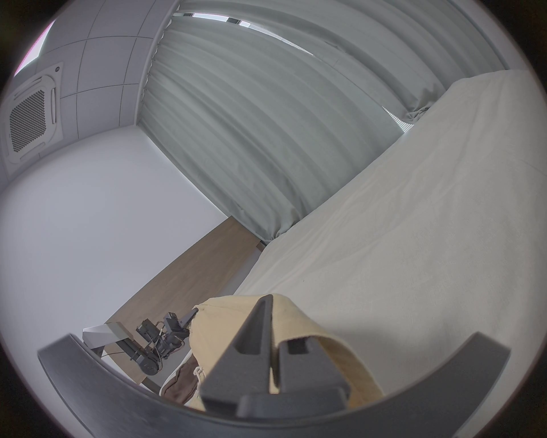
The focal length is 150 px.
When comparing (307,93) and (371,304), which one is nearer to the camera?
(371,304)

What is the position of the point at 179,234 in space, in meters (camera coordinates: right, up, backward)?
(-0.799, -0.125, -1.128)

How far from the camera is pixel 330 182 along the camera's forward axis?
95.9 cm

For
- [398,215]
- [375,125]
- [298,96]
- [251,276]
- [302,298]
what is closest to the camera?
[398,215]

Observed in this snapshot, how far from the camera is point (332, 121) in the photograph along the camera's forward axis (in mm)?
752

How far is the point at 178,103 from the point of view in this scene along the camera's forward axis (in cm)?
104.4

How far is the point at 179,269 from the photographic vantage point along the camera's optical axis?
36.11 inches

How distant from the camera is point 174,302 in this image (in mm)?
769

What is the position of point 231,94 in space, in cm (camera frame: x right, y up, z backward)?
(-31.4, 93.1, -87.3)

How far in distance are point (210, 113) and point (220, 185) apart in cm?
65.3

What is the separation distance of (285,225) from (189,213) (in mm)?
911

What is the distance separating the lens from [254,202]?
1.317 m

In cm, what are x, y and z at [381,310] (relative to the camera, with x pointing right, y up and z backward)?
(16.2, -13.7, -16.9)

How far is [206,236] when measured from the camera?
1.188 meters

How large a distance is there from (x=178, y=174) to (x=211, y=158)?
0.539 m

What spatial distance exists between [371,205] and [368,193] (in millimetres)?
115

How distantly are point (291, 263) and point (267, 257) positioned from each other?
466 millimetres

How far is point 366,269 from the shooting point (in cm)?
26.2

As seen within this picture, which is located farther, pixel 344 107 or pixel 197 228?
pixel 197 228

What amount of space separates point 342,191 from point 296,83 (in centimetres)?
72.7

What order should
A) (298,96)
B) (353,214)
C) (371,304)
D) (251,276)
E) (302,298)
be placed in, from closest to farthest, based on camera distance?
(371,304)
(302,298)
(353,214)
(298,96)
(251,276)

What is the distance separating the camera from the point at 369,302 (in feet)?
0.646

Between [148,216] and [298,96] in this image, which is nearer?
[298,96]
